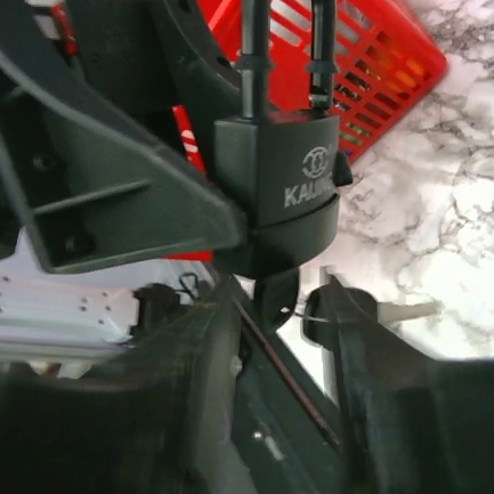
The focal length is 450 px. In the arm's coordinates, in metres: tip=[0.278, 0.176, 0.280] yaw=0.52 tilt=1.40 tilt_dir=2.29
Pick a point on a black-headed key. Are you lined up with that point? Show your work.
Black-headed key: at (275, 286)
Spot straight below the gripper: (280, 281)
Error right in the picture ≈ -0.004 m
Error up in the picture ≈ 0.000 m
Picture right, in the arm's axes = (cos(yaw), sin(yaw)) = (cos(0.52), sin(0.52)) = (0.868, 0.497)
Picture up, in the arm's axes = (-sin(yaw), cos(yaw)) = (-0.497, 0.868)
Move = error right × picture right + error up × picture up = -0.004 × (0.868, 0.497) + 0.000 × (-0.497, 0.868) = (-0.003, -0.002) m
Goal = tip + move = (0.278, 0.176) + (-0.003, -0.002) = (0.275, 0.174) m
Length of the move = √((-0.003)² + (-0.002)²) = 0.004 m
Lined up (within 0.02 m)? 0.004 < 0.02, so yes
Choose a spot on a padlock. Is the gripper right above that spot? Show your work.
Padlock: at (285, 180)
Spot straight below the gripper: (280, 281)
Error right in the picture ≈ 0.022 m
Error up in the picture ≈ 0.023 m
Picture right, in the arm's axes = (cos(yaw), sin(yaw)) = (cos(0.52), sin(0.52)) = (0.868, 0.497)
Picture up, in the arm's axes = (-sin(yaw), cos(yaw)) = (-0.497, 0.868)
Move = error right × picture right + error up × picture up = 0.022 × (0.868, 0.497) + 0.023 × (-0.497, 0.868) = (0.008, 0.031) m
Goal = tip + move = (0.278, 0.176) + (0.008, 0.031) = (0.286, 0.207) m
Length of the move = √(0.008² + 0.031²) = 0.032 m
Lined up (within 0.02 m)? 0.032 ≥ 0.02, so no
